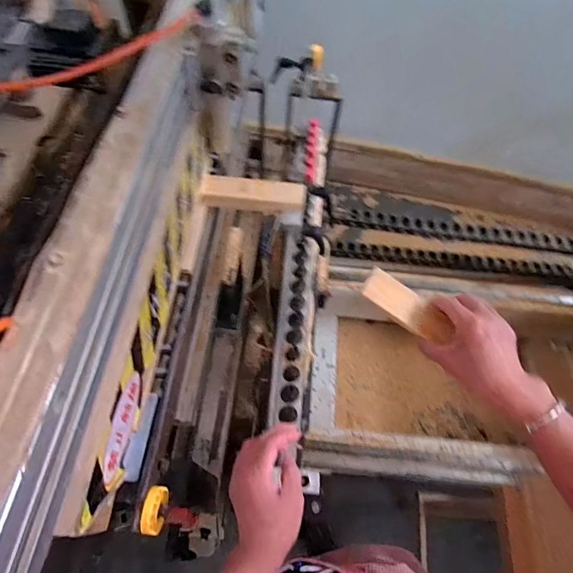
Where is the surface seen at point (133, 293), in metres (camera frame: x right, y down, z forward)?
(-0.150, 0.007, 0.385)

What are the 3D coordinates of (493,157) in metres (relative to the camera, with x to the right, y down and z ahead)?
(1.044, -0.648, 1.976)

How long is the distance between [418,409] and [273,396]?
3.432ft

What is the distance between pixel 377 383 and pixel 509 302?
525 mm

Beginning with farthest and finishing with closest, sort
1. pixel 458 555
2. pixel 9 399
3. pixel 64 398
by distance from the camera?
pixel 458 555
pixel 64 398
pixel 9 399

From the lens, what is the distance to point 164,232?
0.455 metres

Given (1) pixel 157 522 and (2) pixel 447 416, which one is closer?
(1) pixel 157 522

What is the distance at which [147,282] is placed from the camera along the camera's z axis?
0.417m

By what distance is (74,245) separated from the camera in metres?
0.294

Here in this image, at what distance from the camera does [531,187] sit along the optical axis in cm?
167.4

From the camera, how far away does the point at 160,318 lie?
0.467m

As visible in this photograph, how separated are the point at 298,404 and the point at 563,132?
178.3cm

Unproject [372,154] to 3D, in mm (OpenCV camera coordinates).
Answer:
(372, -573, 1707)

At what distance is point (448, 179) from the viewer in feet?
5.732

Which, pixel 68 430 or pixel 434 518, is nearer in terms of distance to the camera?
pixel 68 430

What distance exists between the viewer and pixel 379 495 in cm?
127.1

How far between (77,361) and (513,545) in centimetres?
75.9

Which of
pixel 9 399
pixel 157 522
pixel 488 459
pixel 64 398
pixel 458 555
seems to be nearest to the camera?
pixel 9 399

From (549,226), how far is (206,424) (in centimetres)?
168.5

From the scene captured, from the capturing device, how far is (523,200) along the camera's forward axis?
1.725m

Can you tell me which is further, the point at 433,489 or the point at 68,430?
the point at 433,489

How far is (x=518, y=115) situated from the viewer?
1.800 meters

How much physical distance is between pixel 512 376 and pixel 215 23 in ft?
1.656
